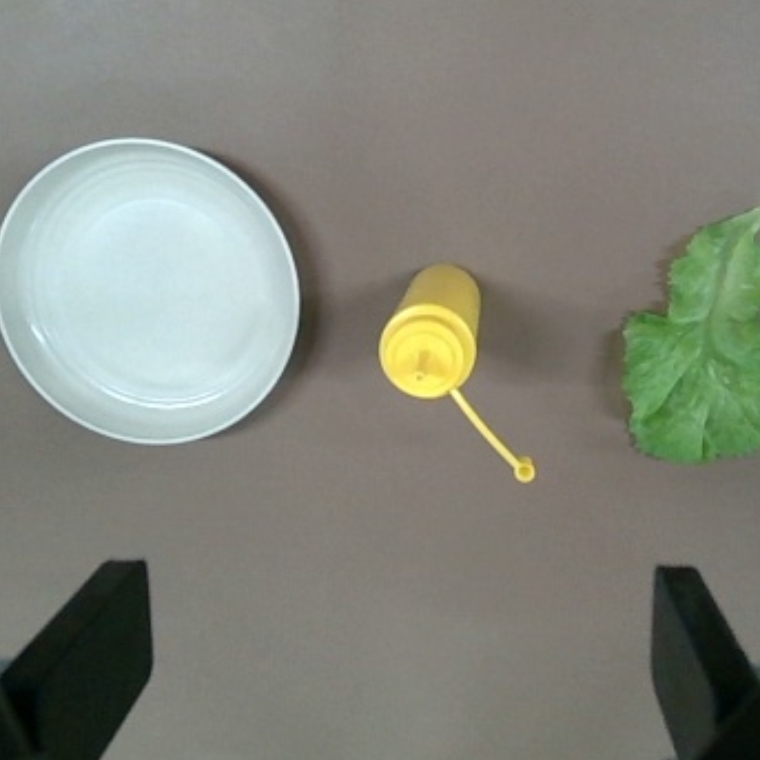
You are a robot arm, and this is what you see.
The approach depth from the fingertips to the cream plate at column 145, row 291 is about forty centimetres.
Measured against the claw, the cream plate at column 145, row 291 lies left.
